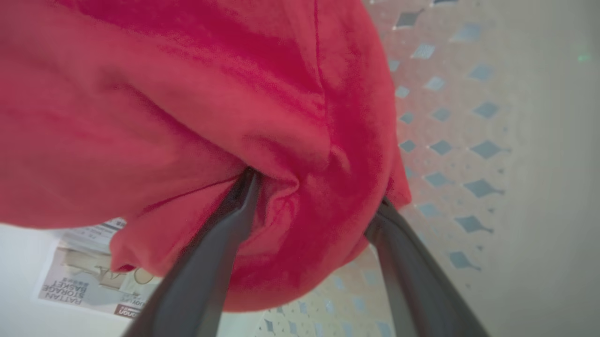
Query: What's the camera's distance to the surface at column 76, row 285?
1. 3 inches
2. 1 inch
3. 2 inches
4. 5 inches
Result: 4
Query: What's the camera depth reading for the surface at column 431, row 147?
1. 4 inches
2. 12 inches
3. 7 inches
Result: 1
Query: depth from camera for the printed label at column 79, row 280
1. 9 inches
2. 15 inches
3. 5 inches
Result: 3
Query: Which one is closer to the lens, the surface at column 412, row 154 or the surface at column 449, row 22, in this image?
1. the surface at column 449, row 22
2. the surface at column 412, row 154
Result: 1
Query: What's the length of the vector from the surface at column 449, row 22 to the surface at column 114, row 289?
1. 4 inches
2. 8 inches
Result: 2
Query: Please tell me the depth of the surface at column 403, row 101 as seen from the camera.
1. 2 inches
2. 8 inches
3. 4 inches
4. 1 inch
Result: 3
